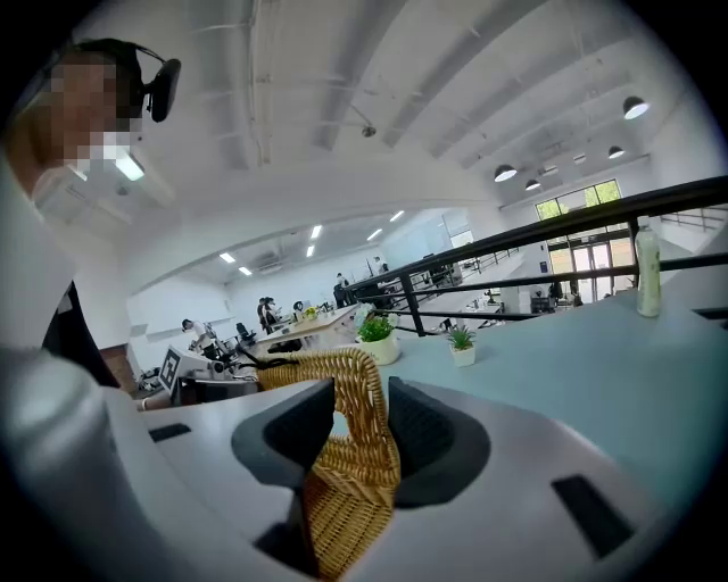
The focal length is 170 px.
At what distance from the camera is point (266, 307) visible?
14.980 ft

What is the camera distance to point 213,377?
208mm

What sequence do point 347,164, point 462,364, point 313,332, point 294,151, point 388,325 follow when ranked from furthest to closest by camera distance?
point 347,164 > point 294,151 > point 313,332 > point 388,325 > point 462,364

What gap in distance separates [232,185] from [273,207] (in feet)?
2.73

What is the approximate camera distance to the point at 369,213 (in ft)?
9.61

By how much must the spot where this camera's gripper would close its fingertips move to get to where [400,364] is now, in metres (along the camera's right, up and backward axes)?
(0.116, -0.146, -0.356)

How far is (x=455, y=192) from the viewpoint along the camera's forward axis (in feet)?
12.60

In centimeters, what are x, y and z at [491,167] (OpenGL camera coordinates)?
(408.8, 401.2, -392.9)

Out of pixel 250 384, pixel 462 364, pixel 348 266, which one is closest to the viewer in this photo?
pixel 250 384

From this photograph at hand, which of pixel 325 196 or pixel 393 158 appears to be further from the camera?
pixel 393 158

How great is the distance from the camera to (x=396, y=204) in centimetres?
311.8

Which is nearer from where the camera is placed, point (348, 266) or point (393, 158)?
point (393, 158)

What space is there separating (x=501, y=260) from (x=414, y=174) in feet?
13.64

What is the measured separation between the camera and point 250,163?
202.0 cm

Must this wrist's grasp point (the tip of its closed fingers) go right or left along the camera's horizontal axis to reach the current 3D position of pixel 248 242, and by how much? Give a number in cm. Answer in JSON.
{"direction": "left", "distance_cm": 168.9}

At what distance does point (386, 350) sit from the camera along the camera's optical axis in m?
0.48

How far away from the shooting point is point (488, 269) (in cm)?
443.3

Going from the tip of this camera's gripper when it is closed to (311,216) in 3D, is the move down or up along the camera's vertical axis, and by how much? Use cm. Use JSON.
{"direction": "up", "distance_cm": 128.0}

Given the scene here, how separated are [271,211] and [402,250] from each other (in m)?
3.98

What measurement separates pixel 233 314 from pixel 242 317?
367mm

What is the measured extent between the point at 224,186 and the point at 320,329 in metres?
2.75

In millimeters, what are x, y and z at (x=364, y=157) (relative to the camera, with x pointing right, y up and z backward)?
(42, 2757, -2920)

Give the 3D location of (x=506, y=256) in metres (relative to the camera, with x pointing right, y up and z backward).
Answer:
(5.262, 1.394, -5.126)

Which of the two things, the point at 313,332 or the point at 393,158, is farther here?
the point at 393,158

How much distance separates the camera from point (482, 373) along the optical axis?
0.970 ft

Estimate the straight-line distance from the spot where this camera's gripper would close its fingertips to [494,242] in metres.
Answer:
0.87

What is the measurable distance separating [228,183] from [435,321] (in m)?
4.41
